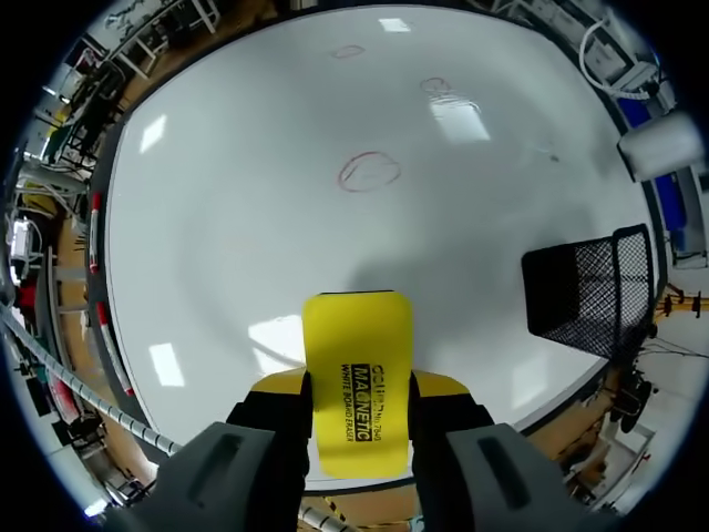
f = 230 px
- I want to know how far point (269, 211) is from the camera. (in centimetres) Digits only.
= 16.6
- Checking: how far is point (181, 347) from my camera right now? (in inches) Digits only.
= 6.5
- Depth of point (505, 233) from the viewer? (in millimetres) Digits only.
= 161
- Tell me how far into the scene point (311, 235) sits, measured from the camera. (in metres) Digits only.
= 0.165
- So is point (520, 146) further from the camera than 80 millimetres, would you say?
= yes
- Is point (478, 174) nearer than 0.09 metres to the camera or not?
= no
